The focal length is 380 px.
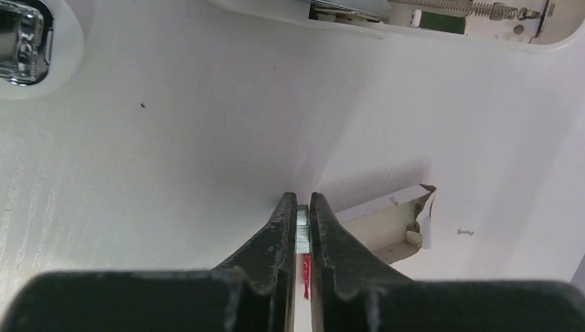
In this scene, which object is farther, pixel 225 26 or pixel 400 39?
pixel 400 39

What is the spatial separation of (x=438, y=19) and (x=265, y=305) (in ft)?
0.353

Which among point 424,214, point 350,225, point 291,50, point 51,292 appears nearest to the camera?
point 51,292

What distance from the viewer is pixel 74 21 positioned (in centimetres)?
8.8

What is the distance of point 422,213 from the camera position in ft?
0.640

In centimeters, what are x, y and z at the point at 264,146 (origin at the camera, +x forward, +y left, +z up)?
(13.7, 1.0, 0.7)

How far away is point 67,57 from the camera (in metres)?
0.089

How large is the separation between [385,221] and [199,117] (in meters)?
0.114

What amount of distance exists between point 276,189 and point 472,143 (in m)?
0.132

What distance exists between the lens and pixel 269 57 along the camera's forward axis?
0.126m

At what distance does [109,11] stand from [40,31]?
18mm

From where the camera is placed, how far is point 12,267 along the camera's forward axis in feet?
0.347

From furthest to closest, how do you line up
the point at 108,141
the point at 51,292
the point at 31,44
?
1. the point at 108,141
2. the point at 31,44
3. the point at 51,292

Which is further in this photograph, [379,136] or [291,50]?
[379,136]

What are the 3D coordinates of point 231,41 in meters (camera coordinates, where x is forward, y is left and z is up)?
(0.117, 0.019, 0.039)

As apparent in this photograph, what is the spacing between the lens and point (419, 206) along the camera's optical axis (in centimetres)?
19.8

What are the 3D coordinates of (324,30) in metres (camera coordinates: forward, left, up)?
(0.132, -0.011, 0.049)

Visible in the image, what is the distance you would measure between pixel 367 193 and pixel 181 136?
0.095m

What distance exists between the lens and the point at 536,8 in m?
0.099

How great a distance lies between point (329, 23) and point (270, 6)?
0.020 metres

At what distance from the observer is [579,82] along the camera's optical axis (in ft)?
0.888

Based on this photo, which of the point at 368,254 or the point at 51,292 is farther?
the point at 368,254

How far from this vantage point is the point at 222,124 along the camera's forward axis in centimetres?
12.5
